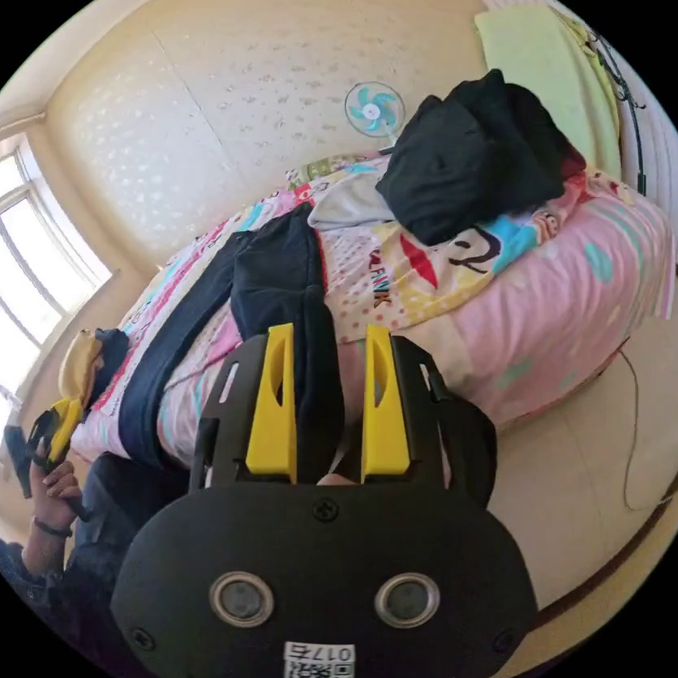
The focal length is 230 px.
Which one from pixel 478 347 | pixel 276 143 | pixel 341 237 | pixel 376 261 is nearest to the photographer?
pixel 478 347

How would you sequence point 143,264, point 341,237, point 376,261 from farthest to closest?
1. point 143,264
2. point 341,237
3. point 376,261

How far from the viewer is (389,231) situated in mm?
421

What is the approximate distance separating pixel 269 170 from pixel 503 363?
1.834 meters

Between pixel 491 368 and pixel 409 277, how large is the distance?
0.523 ft

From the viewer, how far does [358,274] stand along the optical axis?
1.140 feet

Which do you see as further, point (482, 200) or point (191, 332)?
point (191, 332)

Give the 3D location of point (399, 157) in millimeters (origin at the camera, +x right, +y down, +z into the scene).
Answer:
(135, -382, 382)

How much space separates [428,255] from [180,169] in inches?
77.72

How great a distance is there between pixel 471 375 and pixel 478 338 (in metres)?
0.041

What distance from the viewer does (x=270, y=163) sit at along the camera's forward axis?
1.312 metres

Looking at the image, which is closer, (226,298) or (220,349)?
(220,349)

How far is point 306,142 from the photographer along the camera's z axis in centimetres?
124.8

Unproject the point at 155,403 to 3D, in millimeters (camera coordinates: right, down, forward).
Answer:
(-351, 127, 339)

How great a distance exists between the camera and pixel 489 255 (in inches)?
10.56

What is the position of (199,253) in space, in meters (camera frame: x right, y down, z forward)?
(-0.821, -0.507, 1.132)

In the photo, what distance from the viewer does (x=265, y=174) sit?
136.6 cm

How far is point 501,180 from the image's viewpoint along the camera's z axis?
0.247m

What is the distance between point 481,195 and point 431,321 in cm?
23.2

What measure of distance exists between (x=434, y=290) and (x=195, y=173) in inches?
76.84

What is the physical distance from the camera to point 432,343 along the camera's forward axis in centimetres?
23.8

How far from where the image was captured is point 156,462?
319 mm

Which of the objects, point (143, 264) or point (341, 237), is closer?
point (341, 237)
